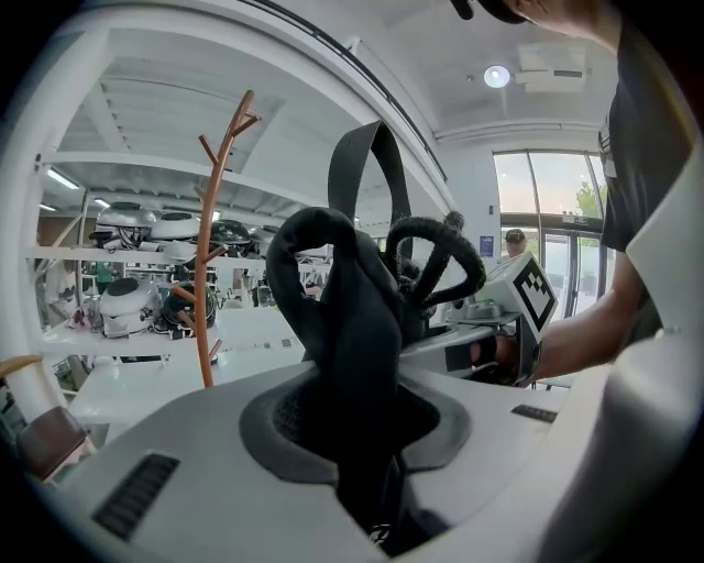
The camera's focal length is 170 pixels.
Which object has the greater depth, the thick padded strap at (354, 319) or point (499, 198)? Reply in plain English. -> Point (499, 198), I'd say.
Would you say point (459, 201) or the coat rack at (202, 276) is farther from the camera? Reply in plain English. -> Probably point (459, 201).
distance camera point (443, 172)
(in cm) Reply in plain English. -> Its depth is about 335.5 cm.
How far is the coat rack at (202, 276) away from the thick padded strap at (354, 319)? (in cm) Reply in plain English. -> The distance is about 53.1 cm.
Relative to the camera, is point (268, 232) nearer than point (326, 127)? -> yes
From this vantage point, how far off is point (479, 340)? (in cm) Reply in plain English. -> I'd say 11.4 cm.
What is the depth value of point (275, 272)? (in cm) Reply in plain English. -> Around 9.1 cm.
